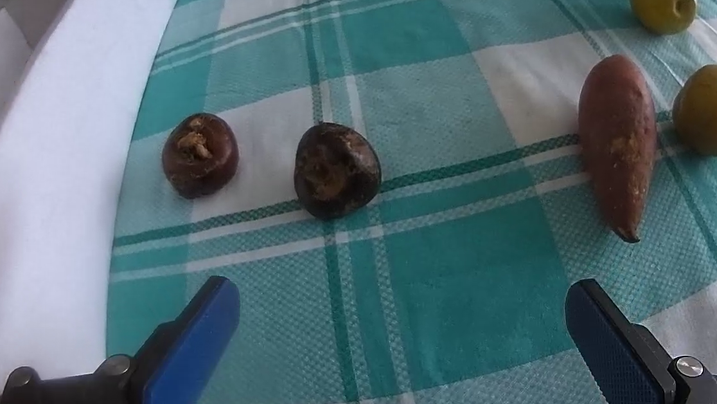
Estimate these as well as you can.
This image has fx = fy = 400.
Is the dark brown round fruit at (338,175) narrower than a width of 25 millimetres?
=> nope
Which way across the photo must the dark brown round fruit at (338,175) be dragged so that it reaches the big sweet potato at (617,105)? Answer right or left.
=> right
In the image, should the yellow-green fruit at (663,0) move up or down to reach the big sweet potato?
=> down
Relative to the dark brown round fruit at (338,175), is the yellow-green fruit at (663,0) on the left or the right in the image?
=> right
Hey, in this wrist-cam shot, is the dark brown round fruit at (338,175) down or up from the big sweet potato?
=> down
